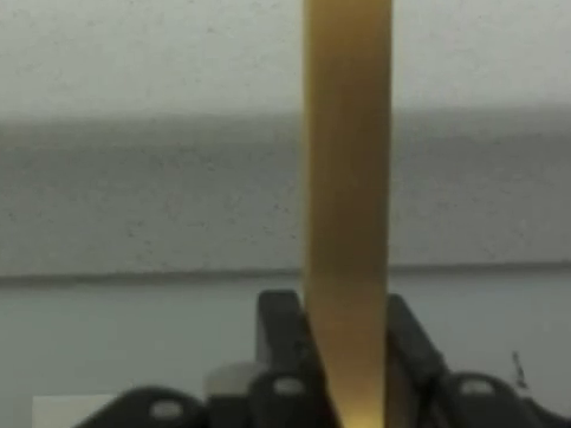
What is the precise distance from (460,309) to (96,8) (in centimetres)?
33.2

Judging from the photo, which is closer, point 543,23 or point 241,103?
point 543,23

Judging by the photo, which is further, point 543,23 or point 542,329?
point 542,329

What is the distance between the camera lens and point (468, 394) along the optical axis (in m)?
0.129

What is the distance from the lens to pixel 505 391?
13.2 centimetres

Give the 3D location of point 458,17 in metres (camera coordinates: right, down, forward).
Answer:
(0.096, -0.112, 0.516)

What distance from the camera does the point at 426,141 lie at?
63.6cm

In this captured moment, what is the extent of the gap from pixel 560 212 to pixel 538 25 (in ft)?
0.541

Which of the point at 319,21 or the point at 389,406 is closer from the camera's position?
the point at 319,21

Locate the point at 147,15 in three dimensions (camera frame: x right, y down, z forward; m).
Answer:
(-0.078, -0.111, 0.482)

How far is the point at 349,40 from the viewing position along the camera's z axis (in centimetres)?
13.0

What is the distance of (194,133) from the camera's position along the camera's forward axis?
60.7 cm

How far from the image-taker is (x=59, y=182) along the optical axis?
2.002ft

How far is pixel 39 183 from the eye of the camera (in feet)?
1.995

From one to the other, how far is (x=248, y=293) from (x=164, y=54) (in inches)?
7.34

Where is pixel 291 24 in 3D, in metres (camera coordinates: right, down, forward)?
(0.002, -0.108, 0.504)

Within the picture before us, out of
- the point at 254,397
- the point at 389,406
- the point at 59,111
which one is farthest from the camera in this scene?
the point at 59,111

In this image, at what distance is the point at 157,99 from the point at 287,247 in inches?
5.50

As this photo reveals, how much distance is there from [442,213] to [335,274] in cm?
50.2

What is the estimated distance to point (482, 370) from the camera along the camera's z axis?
623mm

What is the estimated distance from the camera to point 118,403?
121mm

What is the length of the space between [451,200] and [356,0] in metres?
0.521

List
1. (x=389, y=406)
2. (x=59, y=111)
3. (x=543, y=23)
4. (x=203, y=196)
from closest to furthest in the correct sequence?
(x=389, y=406) → (x=543, y=23) → (x=59, y=111) → (x=203, y=196)
